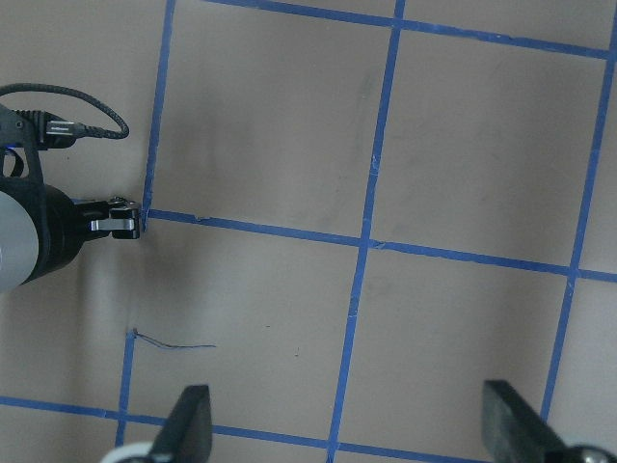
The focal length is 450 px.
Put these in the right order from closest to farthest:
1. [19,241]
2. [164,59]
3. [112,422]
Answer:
[19,241]
[164,59]
[112,422]

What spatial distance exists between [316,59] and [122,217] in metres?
0.261

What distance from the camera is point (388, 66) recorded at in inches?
19.18

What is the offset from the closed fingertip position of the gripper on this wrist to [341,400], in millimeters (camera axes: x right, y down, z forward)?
(24, 137, 357)

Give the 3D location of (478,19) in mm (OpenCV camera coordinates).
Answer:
(181, -229, 483)

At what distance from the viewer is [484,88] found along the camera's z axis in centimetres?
48.9

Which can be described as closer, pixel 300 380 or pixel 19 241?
pixel 19 241

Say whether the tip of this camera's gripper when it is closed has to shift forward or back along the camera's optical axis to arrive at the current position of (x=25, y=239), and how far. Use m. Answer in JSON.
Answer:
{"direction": "forward", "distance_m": 0.156}

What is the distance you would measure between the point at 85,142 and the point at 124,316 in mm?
199

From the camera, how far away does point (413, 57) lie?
0.486 metres

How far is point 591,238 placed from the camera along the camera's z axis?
19.79 inches

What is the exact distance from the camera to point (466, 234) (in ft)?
1.648

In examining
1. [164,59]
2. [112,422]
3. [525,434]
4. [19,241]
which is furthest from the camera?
[112,422]

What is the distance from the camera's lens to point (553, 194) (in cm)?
49.9

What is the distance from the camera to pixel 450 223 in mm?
501

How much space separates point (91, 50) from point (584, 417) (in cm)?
69.5

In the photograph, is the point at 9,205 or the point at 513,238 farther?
the point at 513,238

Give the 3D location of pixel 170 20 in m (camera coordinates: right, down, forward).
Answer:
(-0.151, -0.227, 0.483)

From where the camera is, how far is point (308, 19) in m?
0.483

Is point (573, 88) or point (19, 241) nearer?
point (19, 241)

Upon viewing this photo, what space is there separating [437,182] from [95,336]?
1.387 ft

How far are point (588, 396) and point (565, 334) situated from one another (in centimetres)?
8.1

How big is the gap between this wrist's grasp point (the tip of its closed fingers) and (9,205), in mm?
282

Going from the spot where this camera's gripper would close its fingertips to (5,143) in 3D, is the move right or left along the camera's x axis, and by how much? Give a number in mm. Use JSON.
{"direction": "left", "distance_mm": 233}

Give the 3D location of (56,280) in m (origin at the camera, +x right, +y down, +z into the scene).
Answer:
(-0.287, 0.055, 0.506)

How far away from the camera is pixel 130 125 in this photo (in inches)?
19.38

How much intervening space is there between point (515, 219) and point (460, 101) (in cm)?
14.4
